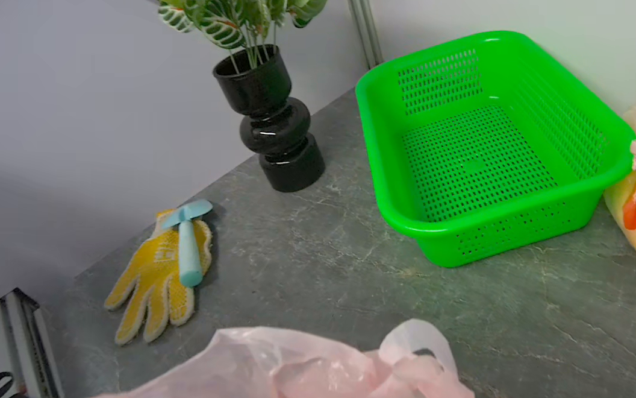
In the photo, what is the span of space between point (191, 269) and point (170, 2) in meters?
0.297

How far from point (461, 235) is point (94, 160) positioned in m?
0.547

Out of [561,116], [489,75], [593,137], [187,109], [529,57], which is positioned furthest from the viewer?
[187,109]

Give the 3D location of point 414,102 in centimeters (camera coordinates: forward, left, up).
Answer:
(64.6, -16.1, 14.6)

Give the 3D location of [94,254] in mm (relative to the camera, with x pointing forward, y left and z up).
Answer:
(713, 331, -81)

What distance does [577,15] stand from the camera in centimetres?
49.9

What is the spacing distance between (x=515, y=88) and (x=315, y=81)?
398 millimetres

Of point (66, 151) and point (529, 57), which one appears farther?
point (66, 151)

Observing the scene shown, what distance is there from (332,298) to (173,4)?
0.371 m

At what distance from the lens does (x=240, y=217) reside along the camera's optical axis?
2.113 feet

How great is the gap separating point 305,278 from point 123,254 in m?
0.315

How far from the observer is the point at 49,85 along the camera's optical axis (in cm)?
62.3

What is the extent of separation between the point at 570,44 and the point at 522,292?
1.197ft

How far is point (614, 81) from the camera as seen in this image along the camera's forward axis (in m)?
0.495

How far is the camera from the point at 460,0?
648 mm

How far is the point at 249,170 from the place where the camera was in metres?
0.732

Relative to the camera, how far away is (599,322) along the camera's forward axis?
326 mm

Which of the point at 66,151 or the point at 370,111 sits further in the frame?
the point at 66,151

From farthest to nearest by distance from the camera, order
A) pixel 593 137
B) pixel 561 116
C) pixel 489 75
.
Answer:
pixel 489 75 > pixel 561 116 > pixel 593 137

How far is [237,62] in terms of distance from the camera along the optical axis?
0.607 m

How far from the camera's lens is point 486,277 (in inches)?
16.04

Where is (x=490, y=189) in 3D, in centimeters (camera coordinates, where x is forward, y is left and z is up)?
(49.4, -22.6, 1.3)
